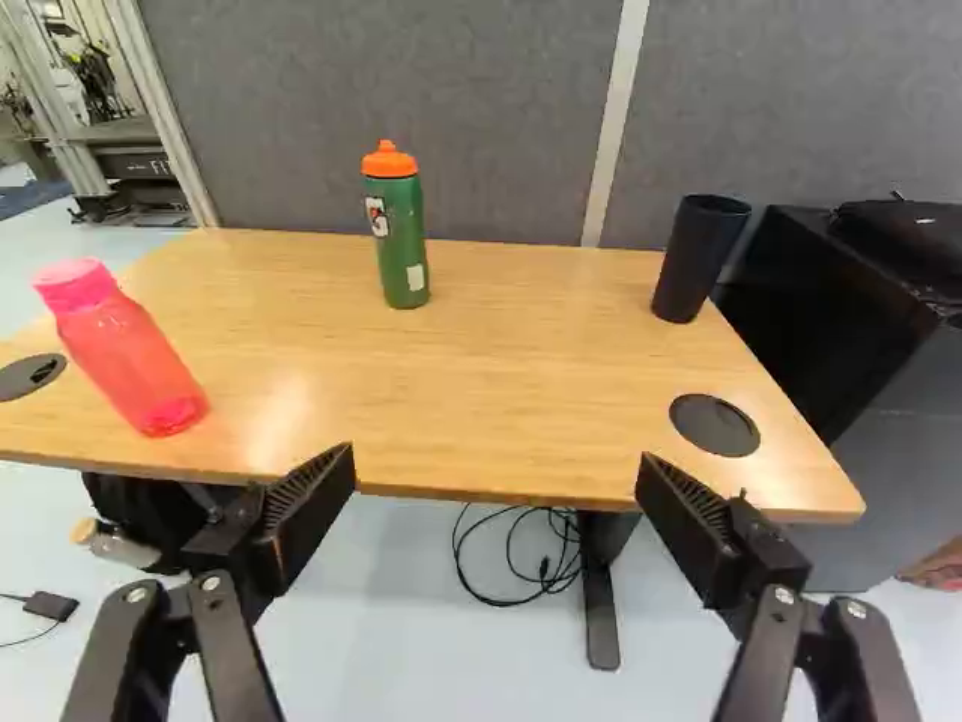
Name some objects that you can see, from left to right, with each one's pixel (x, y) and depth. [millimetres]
1. clear bottle: [105, 540], 756 mm
2. pink water bottle: [110, 336], 313 mm
3. green sports bottle: [393, 188], 461 mm
4. black cable: [562, 522], 993 mm
5. black tumbler: [707, 227], 472 mm

